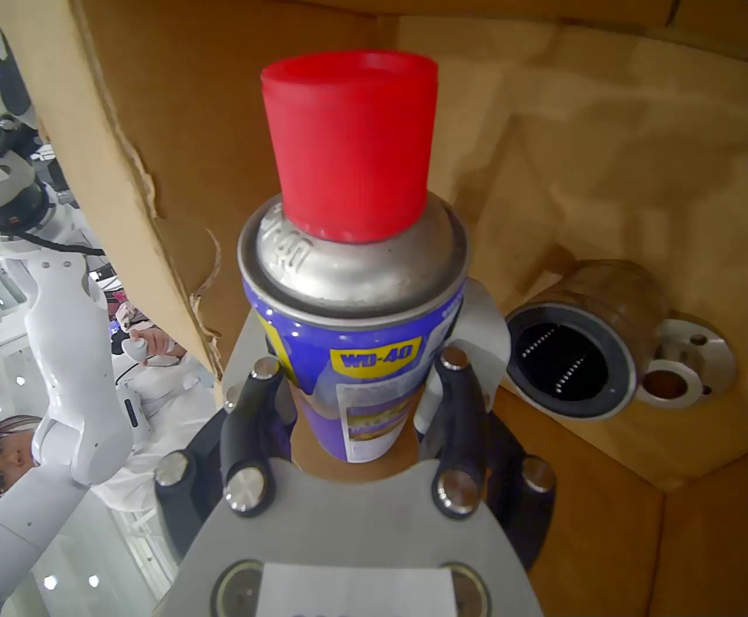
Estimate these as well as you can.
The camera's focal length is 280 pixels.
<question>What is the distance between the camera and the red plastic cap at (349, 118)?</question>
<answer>0.046 meters</answer>
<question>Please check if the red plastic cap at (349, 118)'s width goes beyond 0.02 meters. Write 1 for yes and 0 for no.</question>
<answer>1</answer>
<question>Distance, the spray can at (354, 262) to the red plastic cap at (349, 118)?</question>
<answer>0.028 meters</answer>
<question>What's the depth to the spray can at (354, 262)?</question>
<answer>0.063 meters</answer>
